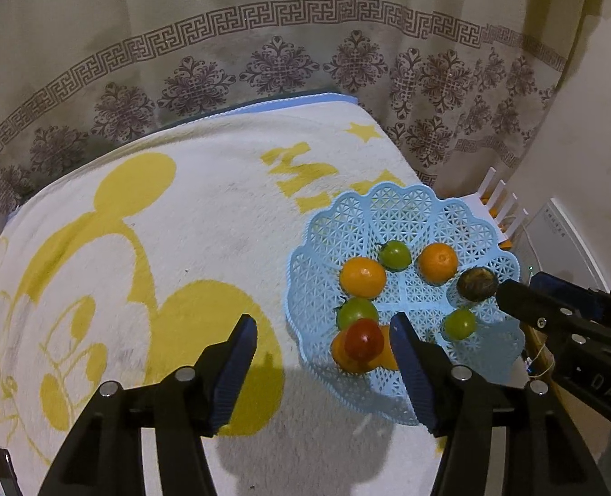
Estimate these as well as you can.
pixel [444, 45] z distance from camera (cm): 36.8
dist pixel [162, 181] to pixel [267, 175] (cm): 15.9
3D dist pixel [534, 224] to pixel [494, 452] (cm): 85.0
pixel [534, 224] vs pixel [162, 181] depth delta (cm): 35.2
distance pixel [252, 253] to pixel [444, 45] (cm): 50.1
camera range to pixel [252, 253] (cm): 28.5
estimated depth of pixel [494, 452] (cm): 16.0
